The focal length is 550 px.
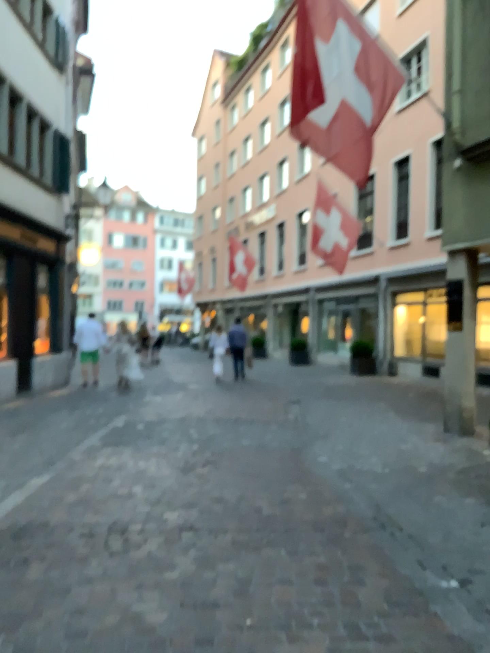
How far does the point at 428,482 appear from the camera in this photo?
4840 millimetres

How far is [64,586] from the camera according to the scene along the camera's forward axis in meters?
2.79

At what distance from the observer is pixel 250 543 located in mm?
3379

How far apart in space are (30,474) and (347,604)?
3.10 meters

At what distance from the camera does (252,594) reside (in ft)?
8.95

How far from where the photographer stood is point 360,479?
192 inches

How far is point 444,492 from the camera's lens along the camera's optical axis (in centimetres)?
458

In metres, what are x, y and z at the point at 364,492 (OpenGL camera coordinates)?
(0.99, -1.42, -4.55)

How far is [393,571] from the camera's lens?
310 cm

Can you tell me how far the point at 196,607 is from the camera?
2588 millimetres

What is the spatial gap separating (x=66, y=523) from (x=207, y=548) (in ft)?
3.42

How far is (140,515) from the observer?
3822 mm

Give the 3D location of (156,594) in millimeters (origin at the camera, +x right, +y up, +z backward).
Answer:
(-432, -1346, -2707)

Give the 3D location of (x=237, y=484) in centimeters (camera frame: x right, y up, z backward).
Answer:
(-6, -138, -461)
